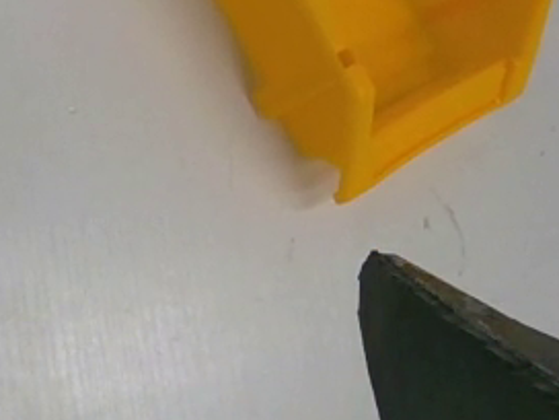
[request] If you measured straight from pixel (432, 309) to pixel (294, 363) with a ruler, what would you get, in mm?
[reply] Estimated: 299mm.
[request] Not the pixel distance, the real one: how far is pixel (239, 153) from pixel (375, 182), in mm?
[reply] It's about 63mm.
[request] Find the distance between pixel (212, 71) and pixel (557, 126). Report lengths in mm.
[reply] Looks like 200mm.
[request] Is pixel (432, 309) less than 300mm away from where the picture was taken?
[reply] Yes.
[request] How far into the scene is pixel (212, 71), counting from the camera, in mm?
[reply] The depth is 423mm.
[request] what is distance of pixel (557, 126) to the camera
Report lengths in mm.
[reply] About 510mm from the camera.
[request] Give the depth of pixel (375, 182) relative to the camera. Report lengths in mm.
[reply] 417mm or so.
